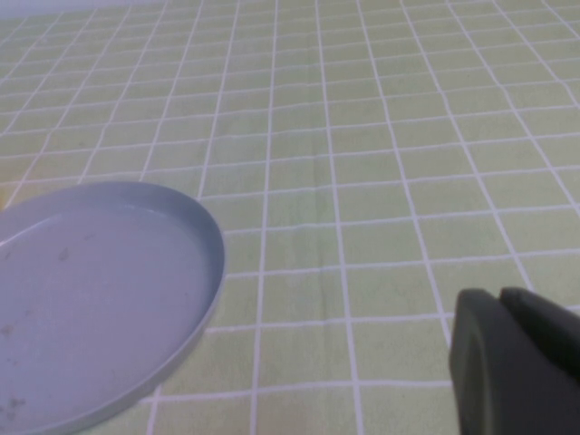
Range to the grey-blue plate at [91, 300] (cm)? Roughly 33.3 cm from the viewpoint.
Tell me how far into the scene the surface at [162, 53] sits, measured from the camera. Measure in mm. 622 mm, roughly.
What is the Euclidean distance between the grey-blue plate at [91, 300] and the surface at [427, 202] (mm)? I get 228 mm.
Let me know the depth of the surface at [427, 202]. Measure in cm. Roughly 38.0 cm from the viewpoint.
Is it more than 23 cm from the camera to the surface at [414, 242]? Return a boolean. true
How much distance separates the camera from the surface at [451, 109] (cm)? Roughly 47.1 cm.
